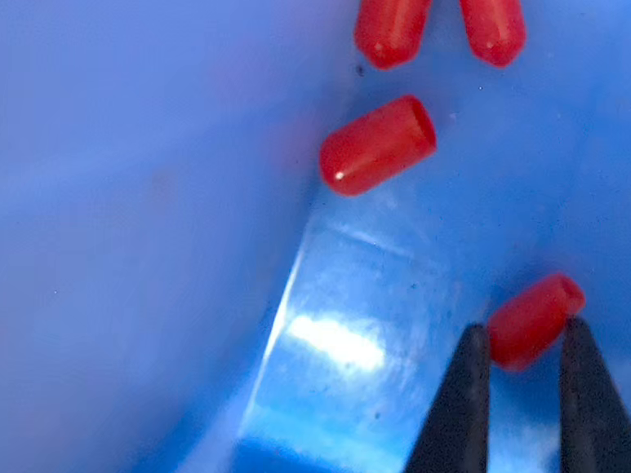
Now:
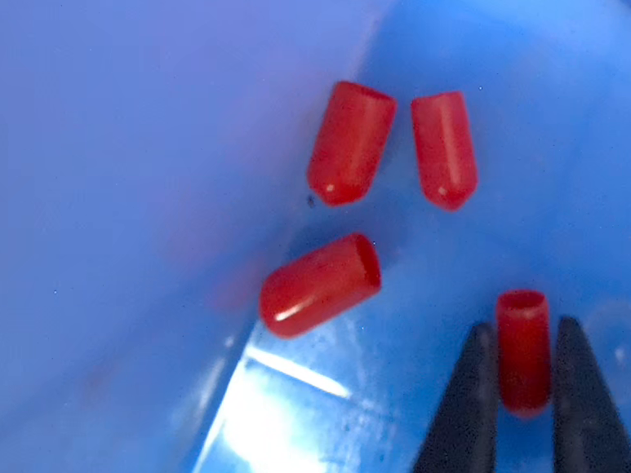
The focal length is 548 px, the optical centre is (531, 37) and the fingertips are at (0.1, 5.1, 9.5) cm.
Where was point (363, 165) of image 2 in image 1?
[409, 27]
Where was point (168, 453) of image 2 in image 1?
[239, 300]
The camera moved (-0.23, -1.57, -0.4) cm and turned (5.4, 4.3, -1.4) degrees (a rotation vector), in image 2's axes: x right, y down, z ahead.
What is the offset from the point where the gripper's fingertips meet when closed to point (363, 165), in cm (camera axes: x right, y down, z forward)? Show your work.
Match in image 1: (409, 27)
Lens distortion: small, but non-square pixels can throw off triangulation
Depth by eye ≈ 9.4 cm
Right of the camera = (x − centre x) × depth / focal length = (363 − 531) × 9.4 / 548 = -2.9 cm
Down from the camera = (y − centre y) × depth / focal length = (165 − 37) × 9.4 / 548 = 2.2 cm
Offset = (right, down, depth) − fingertips = (-2.9, 2.2, 9.4) − (0.1, 5.1, 9.5) = (-3.0, -2.9, -0.1) cm
Between the fingers? no
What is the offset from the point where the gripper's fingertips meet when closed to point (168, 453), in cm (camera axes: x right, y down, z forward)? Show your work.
Match in image 1: (239, 300)
Lens distortion: small, but non-square pixels can throw off triangulation
Depth by eye ≈ 8.9 cm
Right of the camera ≈ -5.9 cm
Down from the camera ≈ 6.3 cm
Offset = (right, down, depth) − fingertips = (-5.9, 6.3, 8.9) − (0.1, 5.1, 9.5) = (-6.0, 1.2, -0.6) cm
Between the fingers? no
